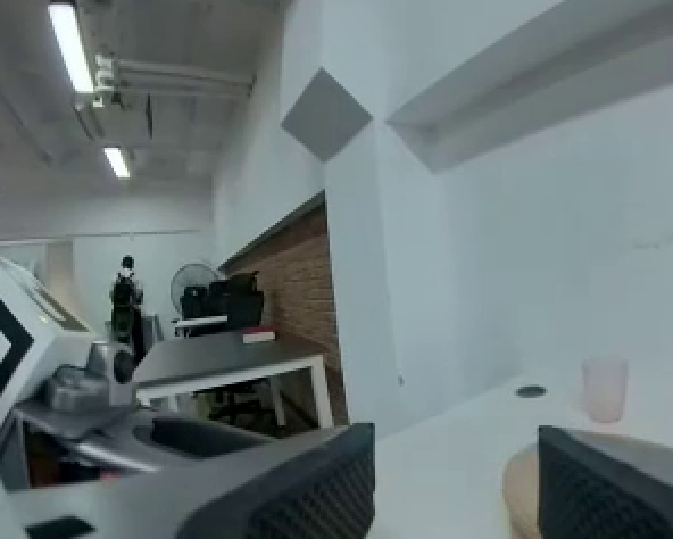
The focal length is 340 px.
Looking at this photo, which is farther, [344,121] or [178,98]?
[178,98]

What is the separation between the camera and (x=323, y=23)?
910 mm

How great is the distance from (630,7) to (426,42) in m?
0.492

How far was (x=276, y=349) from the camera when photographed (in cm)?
172.8

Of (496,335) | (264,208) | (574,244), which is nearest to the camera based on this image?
(574,244)

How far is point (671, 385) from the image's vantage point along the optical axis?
1.334ft

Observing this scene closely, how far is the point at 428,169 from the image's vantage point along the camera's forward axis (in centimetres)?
99.5

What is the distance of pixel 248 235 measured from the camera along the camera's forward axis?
3.228m

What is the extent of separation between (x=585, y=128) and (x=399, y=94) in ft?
1.682

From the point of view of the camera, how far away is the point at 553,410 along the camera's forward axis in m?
0.514

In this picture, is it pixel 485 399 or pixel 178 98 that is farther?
pixel 178 98

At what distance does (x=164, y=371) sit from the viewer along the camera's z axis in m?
1.422

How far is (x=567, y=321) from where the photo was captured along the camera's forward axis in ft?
2.031

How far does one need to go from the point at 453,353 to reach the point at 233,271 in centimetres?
468.7

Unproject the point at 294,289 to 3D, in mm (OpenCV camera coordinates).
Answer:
(-302, 145, 2531)

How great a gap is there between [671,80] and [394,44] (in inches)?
29.22

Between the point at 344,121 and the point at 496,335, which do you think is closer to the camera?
the point at 496,335

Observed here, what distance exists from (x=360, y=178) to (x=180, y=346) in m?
1.561

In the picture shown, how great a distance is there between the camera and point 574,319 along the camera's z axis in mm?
603

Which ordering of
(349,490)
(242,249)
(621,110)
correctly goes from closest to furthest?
(349,490), (621,110), (242,249)

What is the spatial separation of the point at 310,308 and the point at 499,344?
61.47 inches

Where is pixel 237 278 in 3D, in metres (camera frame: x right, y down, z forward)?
(-0.848, 0.078, 3.047)

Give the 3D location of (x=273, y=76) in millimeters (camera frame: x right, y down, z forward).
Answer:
(-529, -1421, 2452)
